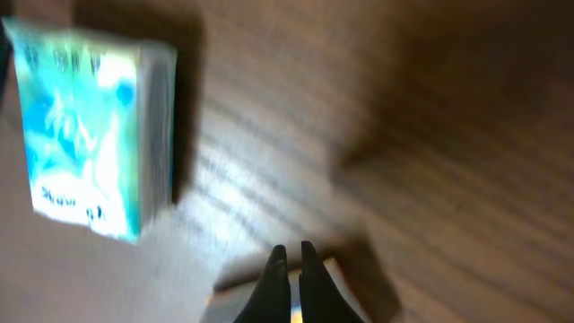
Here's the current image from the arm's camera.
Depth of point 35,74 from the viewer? Point 35,74 sits about 9.9cm away.
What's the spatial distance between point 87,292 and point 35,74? About 13.8cm.
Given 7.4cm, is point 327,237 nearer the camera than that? No
